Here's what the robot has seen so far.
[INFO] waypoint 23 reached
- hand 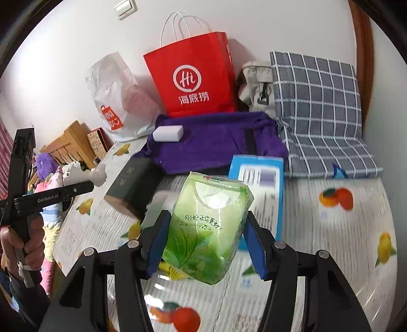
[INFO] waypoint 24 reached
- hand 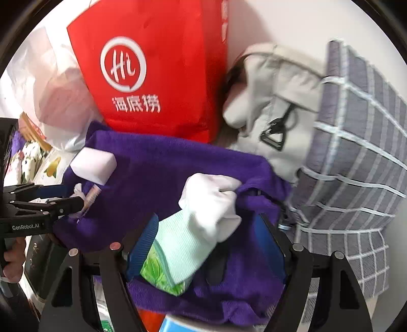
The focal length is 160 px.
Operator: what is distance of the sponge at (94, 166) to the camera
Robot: 20.7 cm
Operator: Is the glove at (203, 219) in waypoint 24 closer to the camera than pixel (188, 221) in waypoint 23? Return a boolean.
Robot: False
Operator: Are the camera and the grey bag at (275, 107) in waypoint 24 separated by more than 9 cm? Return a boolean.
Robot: True
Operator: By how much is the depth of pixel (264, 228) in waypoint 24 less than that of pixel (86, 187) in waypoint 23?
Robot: 10.8 cm
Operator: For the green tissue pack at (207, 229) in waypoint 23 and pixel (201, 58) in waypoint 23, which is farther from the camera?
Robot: Pixel (201, 58) in waypoint 23
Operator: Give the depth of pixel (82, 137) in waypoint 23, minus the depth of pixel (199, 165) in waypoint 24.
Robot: 52.5 cm
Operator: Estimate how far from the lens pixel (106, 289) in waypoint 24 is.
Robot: 3.9 cm
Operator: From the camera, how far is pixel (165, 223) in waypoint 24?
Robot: 15.8 cm
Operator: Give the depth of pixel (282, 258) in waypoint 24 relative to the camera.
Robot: 6.3 cm
